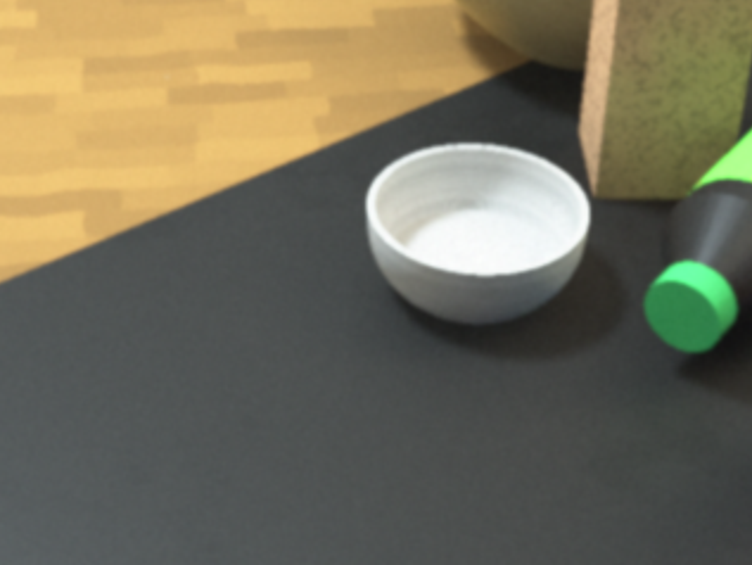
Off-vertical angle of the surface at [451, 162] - 4 degrees
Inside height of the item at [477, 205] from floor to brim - 2.7 centimeters
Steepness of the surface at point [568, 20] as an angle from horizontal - 66 degrees
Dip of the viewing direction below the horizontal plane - 38 degrees
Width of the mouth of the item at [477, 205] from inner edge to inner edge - 8.1 centimeters
